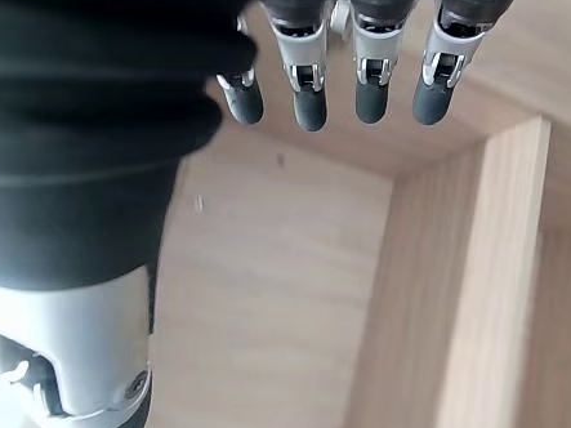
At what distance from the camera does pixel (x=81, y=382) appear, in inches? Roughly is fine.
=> The depth is 4 inches.
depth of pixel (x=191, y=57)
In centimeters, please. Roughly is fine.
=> Roughly 6 centimeters from the viewpoint.
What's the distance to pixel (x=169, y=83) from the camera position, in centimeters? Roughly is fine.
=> The depth is 6 centimeters.
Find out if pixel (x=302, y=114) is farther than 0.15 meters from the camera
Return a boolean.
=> True
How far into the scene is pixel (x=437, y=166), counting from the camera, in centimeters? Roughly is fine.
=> Roughly 59 centimeters.
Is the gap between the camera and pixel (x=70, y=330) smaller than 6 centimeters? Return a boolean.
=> False
